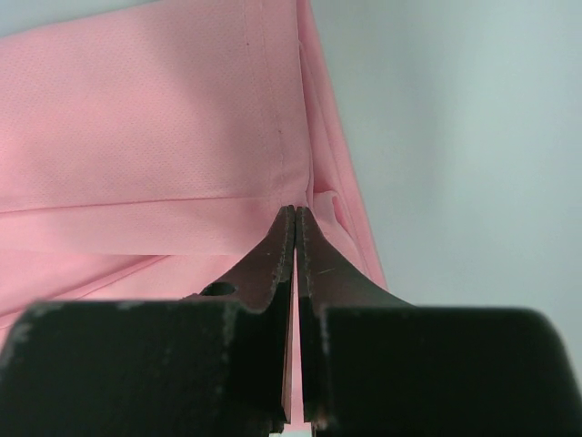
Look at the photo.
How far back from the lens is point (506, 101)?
15.6 cm
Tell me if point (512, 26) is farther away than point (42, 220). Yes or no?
no
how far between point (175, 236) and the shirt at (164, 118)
5.7 cm
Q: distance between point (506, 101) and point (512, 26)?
3.1 cm
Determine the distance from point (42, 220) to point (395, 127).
18.2 cm
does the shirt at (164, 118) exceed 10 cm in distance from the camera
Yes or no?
yes
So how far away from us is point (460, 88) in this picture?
15.7 cm
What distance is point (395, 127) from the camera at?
16.3 cm
